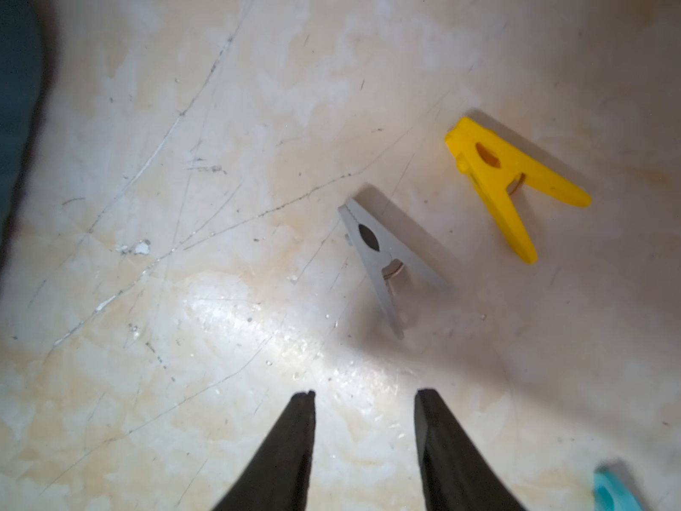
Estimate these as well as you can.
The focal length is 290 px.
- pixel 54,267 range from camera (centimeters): 13.8
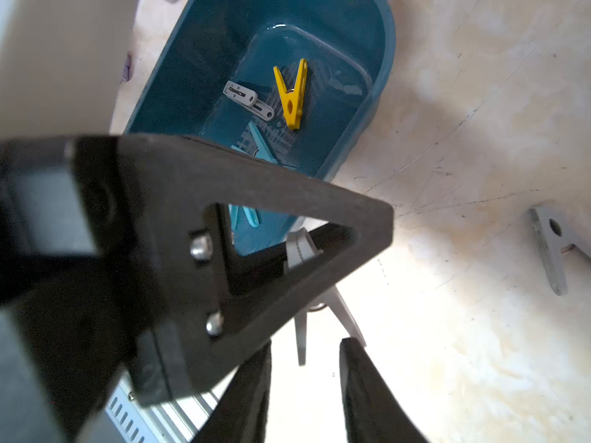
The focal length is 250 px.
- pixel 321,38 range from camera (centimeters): 21.1
